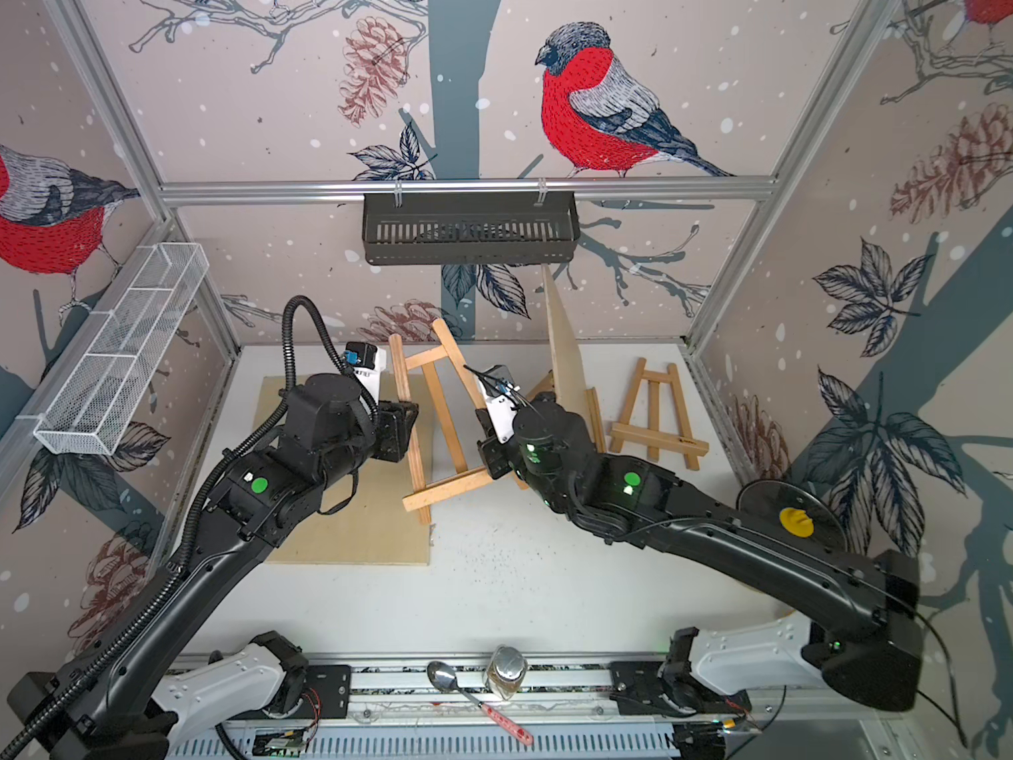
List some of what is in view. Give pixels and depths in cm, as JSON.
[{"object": "black hanging basket", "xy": [406, 229], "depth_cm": 107.8}, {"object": "metal spoon red handle", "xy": [442, 677], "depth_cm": 75.2}, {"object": "white wire mesh basket", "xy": [86, 417], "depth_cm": 70.6}, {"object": "small metal cup", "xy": [506, 671], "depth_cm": 67.0}, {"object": "horizontal aluminium rail", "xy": [542, 193], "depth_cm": 91.6}]
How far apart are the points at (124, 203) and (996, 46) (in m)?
1.253
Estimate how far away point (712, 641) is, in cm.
62.3
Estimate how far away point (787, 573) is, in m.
0.425
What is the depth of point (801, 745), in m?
0.714
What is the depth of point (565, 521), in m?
0.924
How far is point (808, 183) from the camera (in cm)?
88.4
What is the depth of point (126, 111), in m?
0.827
